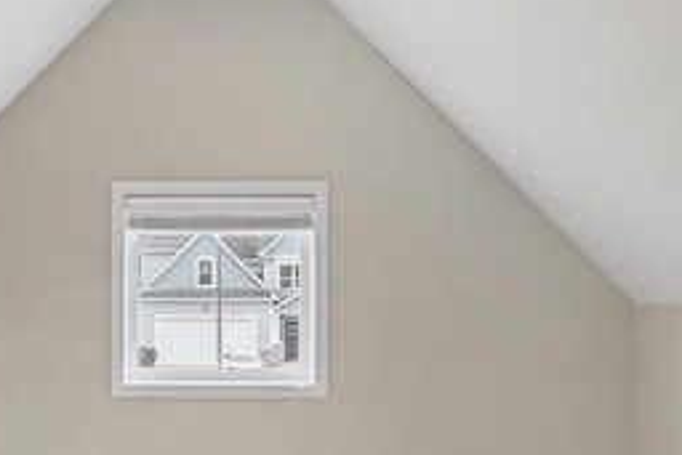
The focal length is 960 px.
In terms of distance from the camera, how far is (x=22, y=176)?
13.9ft

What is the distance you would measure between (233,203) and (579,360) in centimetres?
171

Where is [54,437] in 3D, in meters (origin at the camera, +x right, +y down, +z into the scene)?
(-1.29, 0.95, 4.14)

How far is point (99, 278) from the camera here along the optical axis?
4.25 metres

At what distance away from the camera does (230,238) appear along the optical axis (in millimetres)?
4480

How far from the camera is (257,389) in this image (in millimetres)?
4311

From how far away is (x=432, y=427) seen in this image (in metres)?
4.38

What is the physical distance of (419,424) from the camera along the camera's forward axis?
14.4 feet

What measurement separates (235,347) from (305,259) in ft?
1.74

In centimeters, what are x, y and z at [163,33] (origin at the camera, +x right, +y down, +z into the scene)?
(-82, -88, 441)

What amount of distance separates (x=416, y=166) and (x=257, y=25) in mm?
969

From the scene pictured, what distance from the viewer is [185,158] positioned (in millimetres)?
4363

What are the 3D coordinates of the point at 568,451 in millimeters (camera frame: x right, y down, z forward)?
(1001, 1011, 4439)

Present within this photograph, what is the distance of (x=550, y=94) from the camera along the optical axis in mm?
3533

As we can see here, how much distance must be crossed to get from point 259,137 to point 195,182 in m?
0.36

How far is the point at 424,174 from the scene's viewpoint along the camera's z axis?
451cm

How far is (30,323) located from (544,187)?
2.31 meters

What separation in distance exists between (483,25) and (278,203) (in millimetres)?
1310
